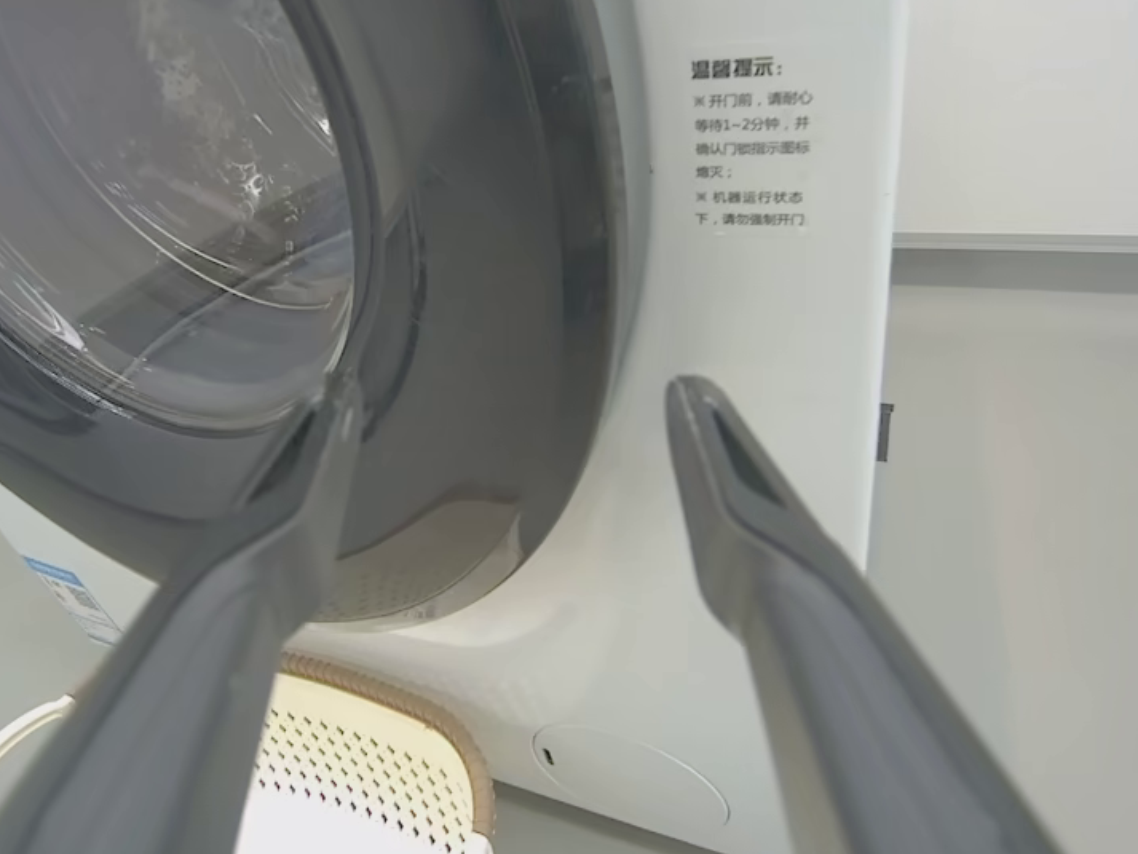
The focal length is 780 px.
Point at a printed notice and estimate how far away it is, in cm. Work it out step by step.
Position in the image: (749, 93)
Opposite edges: (750, 48), (755, 234)
Span in pixels = sqrt((755 - 750)**2 + (234 - 48)**2) = 186 px
Real span ~ 4.7 cm
Distance from the camera = focal length * real span / span in pixels = 780 * 4.7 / 186 = 19.7 cm
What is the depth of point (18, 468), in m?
0.402
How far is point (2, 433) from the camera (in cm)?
39.6
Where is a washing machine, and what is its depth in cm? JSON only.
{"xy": [69, 122], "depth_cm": 35.8}
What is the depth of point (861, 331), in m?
0.210
